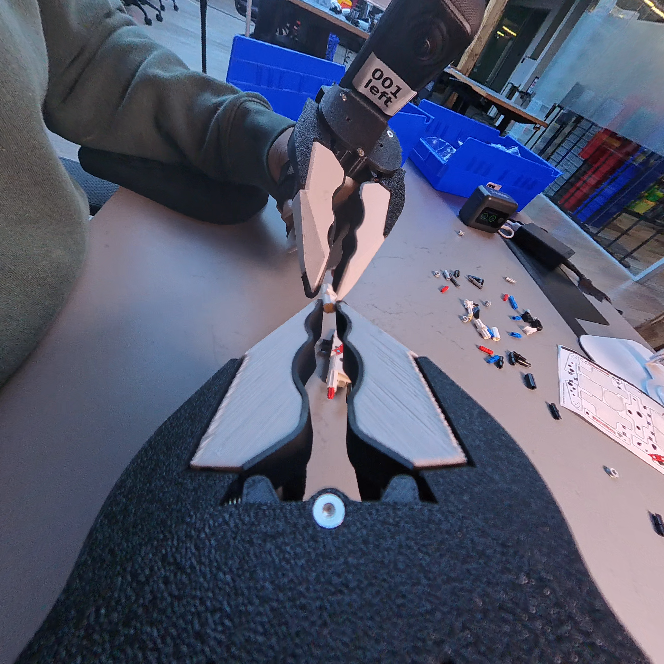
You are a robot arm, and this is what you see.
Q1. What depth would a depth sensor at the camera report for point <300, 11>? Use cm.
A1. 215.7

Q2. Identify whichever of point <555, 334> and point <654, 457> lies farther from the camera.
A2. point <555, 334>

Q3. Work out whether point <514, 130> or point <70, 486> is the more distant one.
A3. point <514, 130>

Q4. Please estimate how far point <514, 130> lies from point <347, 326>. Use cm.
A4. 684.2

Q5. Between point <347, 326> and point <563, 338>, what's closest to the camera?
A5. point <347, 326>

